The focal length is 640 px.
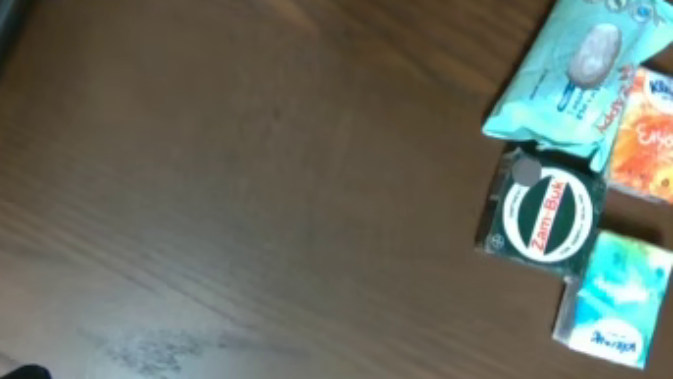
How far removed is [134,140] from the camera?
379 millimetres

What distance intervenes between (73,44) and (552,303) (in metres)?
0.331

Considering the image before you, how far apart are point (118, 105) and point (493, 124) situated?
0.731 feet

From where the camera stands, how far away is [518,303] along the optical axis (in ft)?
1.310

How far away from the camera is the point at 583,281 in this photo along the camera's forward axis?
376mm

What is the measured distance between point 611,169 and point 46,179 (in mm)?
333

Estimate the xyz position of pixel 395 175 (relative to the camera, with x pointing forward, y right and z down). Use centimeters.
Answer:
(39.2, 3.7, -0.9)

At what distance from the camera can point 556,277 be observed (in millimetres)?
401

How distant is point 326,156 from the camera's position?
15.28 inches

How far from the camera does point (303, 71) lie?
38.6 cm

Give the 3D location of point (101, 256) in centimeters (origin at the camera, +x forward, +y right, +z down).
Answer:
(37.8, -13.7, 3.9)

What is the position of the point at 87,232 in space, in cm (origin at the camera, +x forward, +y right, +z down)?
(37.7, -14.5, 2.5)

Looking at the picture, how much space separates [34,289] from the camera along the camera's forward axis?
0.375 metres

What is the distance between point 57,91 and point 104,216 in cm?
7.8

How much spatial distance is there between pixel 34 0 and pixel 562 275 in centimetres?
35.0

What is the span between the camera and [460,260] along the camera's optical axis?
39.6 cm

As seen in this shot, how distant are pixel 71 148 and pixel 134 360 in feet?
0.425

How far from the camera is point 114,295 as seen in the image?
379 millimetres
